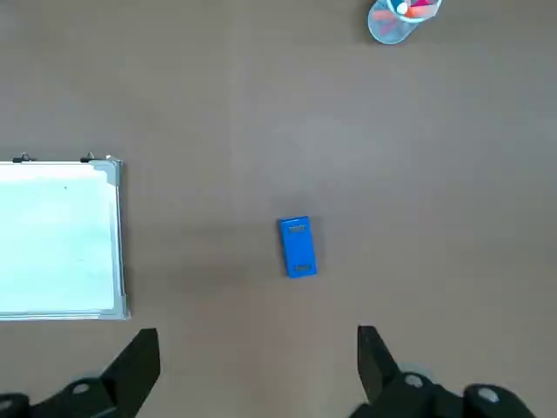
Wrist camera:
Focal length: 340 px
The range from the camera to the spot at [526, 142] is 63.4 cm.
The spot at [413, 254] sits 64.9 cm from the camera.
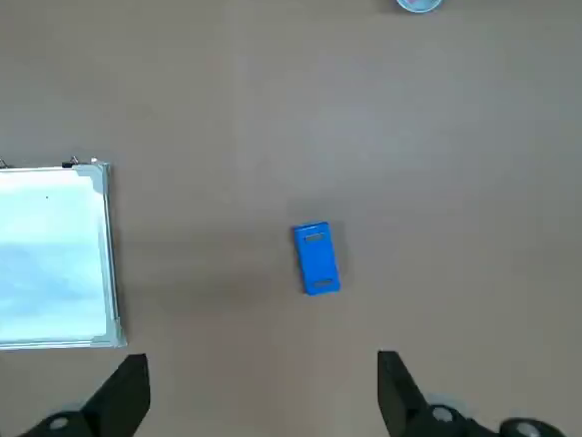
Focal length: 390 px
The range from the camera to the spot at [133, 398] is 12.4 cm.
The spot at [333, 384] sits 65.0 cm from the camera.
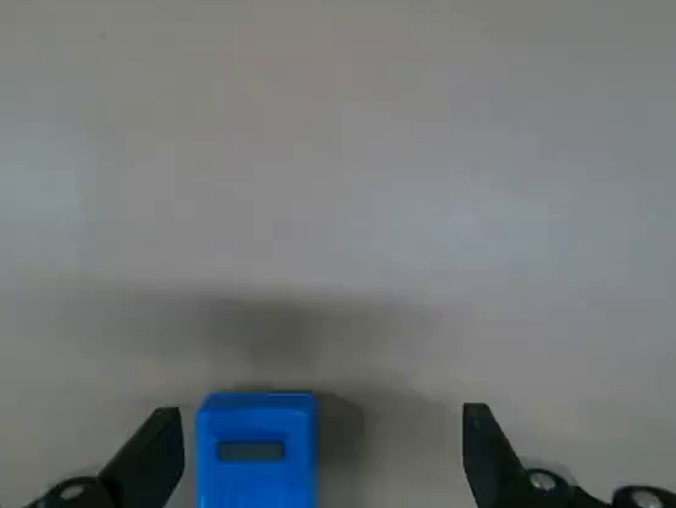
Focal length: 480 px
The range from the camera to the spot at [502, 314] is 23.9 cm.
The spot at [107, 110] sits 26.1 cm from the camera.
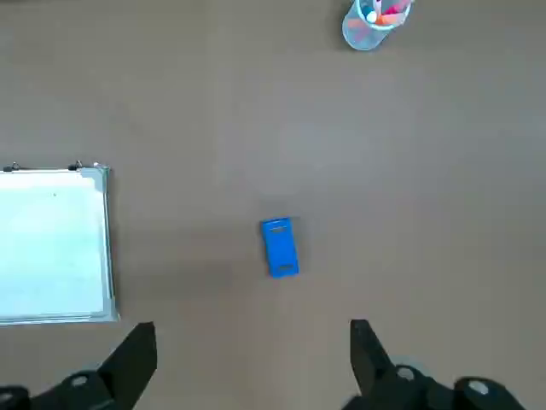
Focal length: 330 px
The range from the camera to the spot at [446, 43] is 62.9 cm.
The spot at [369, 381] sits 11.1 cm from the camera.
